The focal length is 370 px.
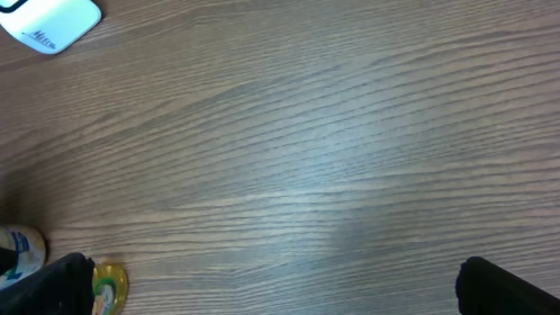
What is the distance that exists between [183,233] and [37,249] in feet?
0.536

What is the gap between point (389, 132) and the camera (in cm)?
36.6

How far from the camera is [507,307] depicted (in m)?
0.076

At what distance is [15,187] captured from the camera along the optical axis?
0.440 metres

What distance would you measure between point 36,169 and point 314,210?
33.4cm

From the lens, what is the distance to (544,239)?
1.093ft

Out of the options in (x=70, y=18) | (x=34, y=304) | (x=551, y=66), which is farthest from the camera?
(x=70, y=18)

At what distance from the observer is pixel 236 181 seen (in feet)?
1.282

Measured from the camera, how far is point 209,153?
15.71 inches

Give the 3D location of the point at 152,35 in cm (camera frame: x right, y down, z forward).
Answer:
(-15.0, -14.4, 42.4)

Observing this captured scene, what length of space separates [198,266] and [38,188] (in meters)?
0.218

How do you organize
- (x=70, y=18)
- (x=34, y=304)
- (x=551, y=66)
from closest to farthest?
(x=34, y=304)
(x=551, y=66)
(x=70, y=18)

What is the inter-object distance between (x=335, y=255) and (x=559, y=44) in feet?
0.989

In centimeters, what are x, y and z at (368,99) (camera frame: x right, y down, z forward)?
(9.1, -6.0, 37.3)

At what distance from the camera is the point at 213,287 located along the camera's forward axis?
15.21 inches

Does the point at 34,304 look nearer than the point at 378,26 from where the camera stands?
Yes

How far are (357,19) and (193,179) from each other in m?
0.246

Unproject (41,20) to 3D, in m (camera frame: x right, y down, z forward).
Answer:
(-0.260, -0.149, 0.391)

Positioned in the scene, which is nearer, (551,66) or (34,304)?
(34,304)

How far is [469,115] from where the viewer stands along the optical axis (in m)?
0.354

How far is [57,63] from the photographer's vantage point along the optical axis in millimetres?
444

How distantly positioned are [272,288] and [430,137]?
0.717 ft

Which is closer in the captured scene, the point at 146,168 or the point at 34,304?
the point at 34,304
